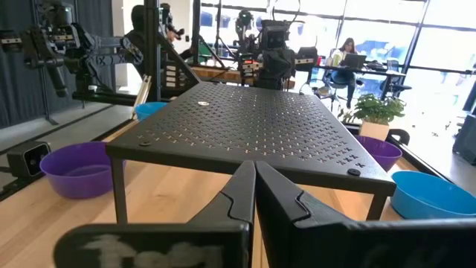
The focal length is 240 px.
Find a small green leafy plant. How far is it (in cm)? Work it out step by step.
Position in the image: (375, 111)
Opposite edges: (373, 122), (374, 95)
Apparent span = sqrt((374 - 373)^2 + (122 - 95)^2) = 27 px
True span: about 7.0 cm
Depth = focal length * true span / apparent span = 240 * 7.0 / 27 = 62.2 cm
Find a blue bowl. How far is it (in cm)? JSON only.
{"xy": [443, 201], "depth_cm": 40.3}
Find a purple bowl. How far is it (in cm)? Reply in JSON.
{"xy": [75, 167], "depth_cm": 40.9}
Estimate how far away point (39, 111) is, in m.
2.52
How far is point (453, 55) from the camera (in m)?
3.94
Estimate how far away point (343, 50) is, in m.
4.07
